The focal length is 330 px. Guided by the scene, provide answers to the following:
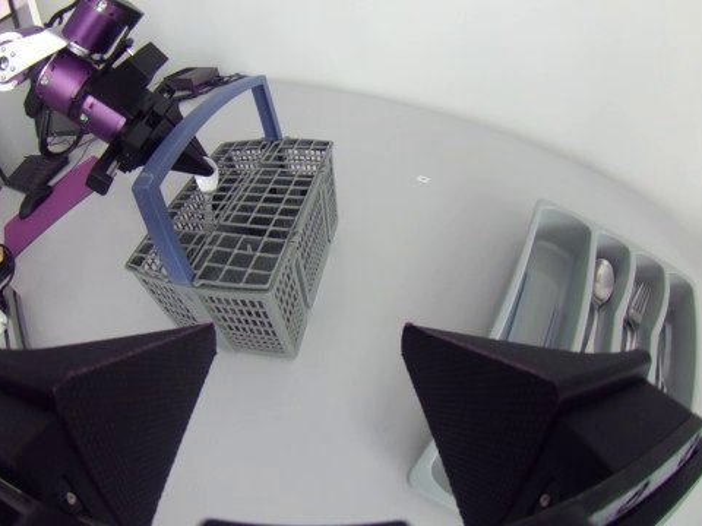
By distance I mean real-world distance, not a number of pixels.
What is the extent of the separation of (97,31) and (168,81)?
101.9cm

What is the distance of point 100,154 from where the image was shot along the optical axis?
27.61 inches

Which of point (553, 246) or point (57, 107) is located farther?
point (553, 246)

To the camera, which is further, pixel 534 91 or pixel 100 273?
pixel 534 91

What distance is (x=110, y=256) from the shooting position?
42.6 cm

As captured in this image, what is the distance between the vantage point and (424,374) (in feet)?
0.32

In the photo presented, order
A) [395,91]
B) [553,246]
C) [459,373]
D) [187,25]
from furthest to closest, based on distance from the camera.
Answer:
[187,25]
[395,91]
[553,246]
[459,373]

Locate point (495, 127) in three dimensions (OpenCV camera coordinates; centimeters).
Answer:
(32.0, -28.5, 63.2)

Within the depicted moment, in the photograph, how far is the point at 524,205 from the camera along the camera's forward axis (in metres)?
0.46

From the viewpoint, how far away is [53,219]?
50.6cm

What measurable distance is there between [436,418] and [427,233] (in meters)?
0.36

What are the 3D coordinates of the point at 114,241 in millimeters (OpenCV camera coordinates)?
(-387, -31, 448)

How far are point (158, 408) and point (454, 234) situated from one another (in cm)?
40.9

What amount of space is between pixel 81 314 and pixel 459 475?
0.49 metres

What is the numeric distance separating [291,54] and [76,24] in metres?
0.77

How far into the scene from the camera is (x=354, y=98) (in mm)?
751

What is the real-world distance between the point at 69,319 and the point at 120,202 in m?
0.27

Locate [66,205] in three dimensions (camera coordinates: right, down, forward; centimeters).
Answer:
(-63.6, -12.4, 53.9)

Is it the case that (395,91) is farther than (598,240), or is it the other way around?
(395,91)

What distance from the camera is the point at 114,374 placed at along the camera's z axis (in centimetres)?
5.0

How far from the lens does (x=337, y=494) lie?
0.757 ft

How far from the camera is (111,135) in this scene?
0.22 metres

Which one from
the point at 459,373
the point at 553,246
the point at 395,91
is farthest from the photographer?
the point at 395,91
